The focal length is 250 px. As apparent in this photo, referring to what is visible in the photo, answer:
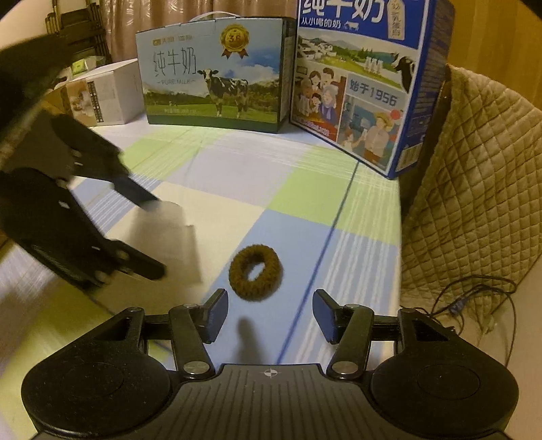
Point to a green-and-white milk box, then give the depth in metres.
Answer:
(213, 74), 0.347 metres

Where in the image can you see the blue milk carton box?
(366, 81)

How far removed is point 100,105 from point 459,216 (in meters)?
0.793

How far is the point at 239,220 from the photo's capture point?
0.864 ft

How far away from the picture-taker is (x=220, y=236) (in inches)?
9.74

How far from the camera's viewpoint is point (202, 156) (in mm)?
349

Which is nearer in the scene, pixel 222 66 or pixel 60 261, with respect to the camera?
pixel 60 261

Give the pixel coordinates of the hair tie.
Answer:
(255, 271)

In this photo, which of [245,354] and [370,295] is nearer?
[245,354]

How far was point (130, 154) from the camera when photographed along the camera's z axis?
362 mm

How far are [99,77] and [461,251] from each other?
861 millimetres

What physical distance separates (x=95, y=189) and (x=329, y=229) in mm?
322

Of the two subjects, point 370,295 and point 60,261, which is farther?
point 370,295

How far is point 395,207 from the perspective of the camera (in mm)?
287

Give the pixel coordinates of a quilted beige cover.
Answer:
(474, 162)

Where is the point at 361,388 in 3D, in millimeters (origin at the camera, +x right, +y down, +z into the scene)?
(22, 37, 50)

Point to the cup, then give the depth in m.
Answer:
(173, 240), 0.242 m

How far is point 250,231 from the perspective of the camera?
9.94 inches

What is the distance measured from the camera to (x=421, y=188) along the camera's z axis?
39.2 centimetres

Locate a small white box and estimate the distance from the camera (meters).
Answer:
(105, 95), 0.400 meters

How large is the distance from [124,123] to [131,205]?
12.54 inches

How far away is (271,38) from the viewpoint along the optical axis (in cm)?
28.4

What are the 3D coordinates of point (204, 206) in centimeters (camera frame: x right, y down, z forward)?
(-7.5, -3.2, 27.7)
